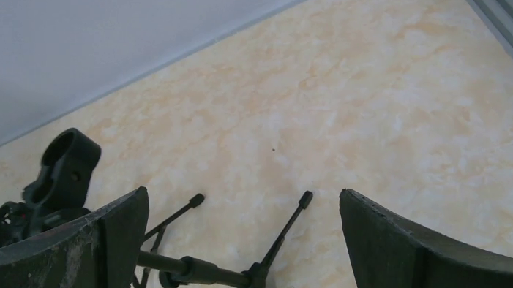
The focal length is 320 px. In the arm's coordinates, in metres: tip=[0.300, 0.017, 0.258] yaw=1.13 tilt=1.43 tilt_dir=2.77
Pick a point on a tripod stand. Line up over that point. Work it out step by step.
Tripod stand: at (188, 270)
Where the gripper would land: (344, 277)
Offset right in the picture: about -0.093 m
Offset up in the picture: about -0.012 m, ignoring height (the point only appears above the landing spot because of the viewpoint)
Picture right, in the arm's axes = (cos(yaw), sin(yaw)) = (cos(1.13), sin(1.13)) = (0.427, 0.904)
Picture up, in the arm's axes = (-sin(yaw), cos(yaw)) = (-0.904, 0.427)
Move = offset right * picture right + offset up * picture up = -0.093 * (0.427, 0.904) + (-0.012) * (-0.904, 0.427) = (-0.029, -0.089) m
Goal = tip + move = (0.300, 0.017) + (-0.029, -0.089) = (0.271, -0.072) m
Distance to move = sqrt((-0.029)^2 + (-0.089)^2) = 0.094 m
Lined up before the move (within 0.02 m)? 0.094 >= 0.02, so no
